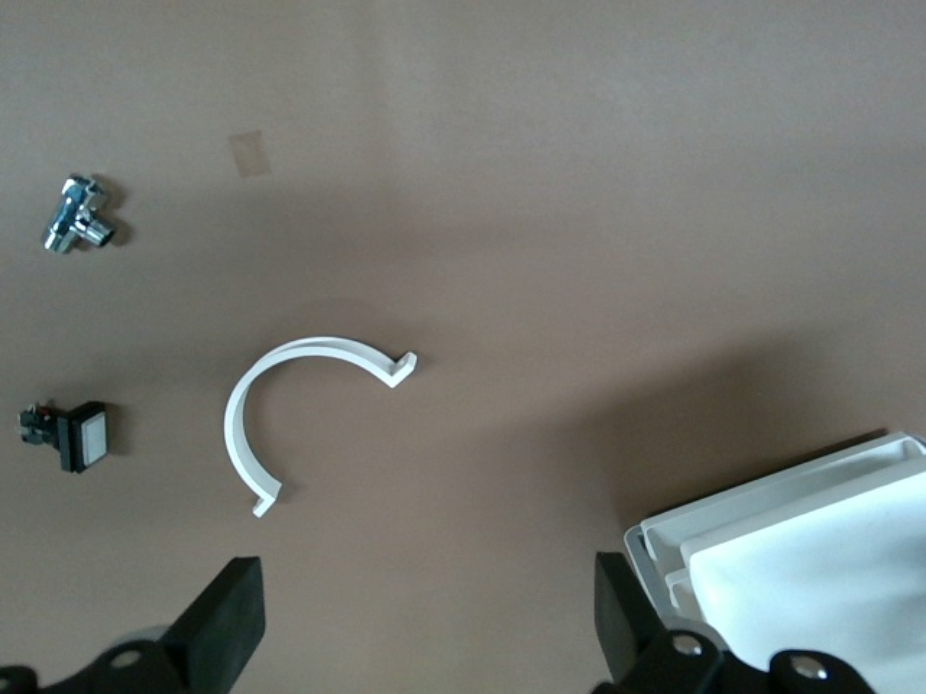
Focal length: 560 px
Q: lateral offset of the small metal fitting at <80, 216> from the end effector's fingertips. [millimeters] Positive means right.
-265

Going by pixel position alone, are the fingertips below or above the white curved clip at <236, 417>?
below

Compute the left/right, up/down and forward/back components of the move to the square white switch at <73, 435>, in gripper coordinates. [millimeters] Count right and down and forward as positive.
-300, 27, 271

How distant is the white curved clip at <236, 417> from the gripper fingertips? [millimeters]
348

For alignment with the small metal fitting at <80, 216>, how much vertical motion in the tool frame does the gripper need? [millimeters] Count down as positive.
-139

